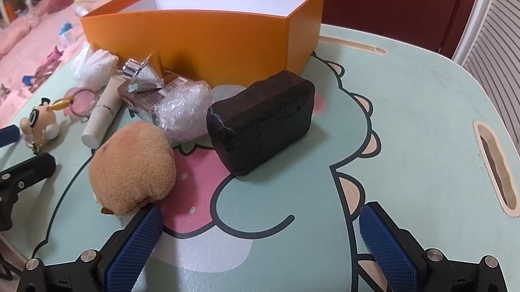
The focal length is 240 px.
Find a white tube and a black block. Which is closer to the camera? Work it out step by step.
White tube: at (102, 117), depth ≈ 14.6 cm
Black block: at (263, 120), depth ≈ 11.4 cm
Depths: 11.4 < 14.6
Answer: black block
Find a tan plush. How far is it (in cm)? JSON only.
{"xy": [132, 166], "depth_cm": 9.9}
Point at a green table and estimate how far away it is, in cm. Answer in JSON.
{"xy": [433, 126], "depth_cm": 16.1}
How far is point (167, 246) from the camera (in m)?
0.104
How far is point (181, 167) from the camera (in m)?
0.137
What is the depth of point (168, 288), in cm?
9.0
